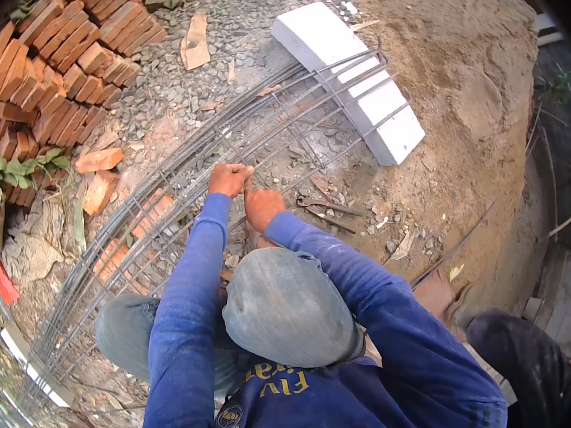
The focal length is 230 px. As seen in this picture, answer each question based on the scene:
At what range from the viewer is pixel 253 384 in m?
0.258

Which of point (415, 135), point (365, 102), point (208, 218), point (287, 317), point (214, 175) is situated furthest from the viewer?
point (415, 135)

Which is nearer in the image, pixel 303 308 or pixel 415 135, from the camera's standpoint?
pixel 303 308

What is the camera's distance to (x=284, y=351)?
0.196 m

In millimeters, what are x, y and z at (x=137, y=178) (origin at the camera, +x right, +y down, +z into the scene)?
(-450, -115, 576)

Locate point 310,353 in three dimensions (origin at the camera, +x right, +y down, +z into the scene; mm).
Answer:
(30, 152, 213)

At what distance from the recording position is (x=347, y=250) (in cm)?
37.1

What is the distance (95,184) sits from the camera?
0.508m

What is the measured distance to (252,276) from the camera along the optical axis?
0.218m

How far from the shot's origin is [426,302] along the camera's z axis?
733 millimetres

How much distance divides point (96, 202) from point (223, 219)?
47.6 centimetres

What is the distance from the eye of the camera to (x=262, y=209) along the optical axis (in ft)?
1.476

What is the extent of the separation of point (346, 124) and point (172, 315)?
0.695 metres

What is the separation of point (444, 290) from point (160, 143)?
1.178 meters

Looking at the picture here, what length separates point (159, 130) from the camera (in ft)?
1.911

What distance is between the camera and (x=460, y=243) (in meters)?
0.755

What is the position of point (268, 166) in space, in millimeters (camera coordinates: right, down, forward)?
(-49, -137, 647)

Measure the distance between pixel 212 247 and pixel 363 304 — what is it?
0.268 m

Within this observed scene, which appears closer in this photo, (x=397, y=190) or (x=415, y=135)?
(x=415, y=135)

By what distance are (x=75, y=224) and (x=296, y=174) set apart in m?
0.779

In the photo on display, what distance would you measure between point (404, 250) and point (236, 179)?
2.155 feet

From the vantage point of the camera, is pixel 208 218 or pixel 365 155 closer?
pixel 208 218

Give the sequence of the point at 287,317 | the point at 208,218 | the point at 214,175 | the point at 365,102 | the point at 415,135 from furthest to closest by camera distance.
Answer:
the point at 415,135 > the point at 365,102 > the point at 214,175 > the point at 208,218 > the point at 287,317
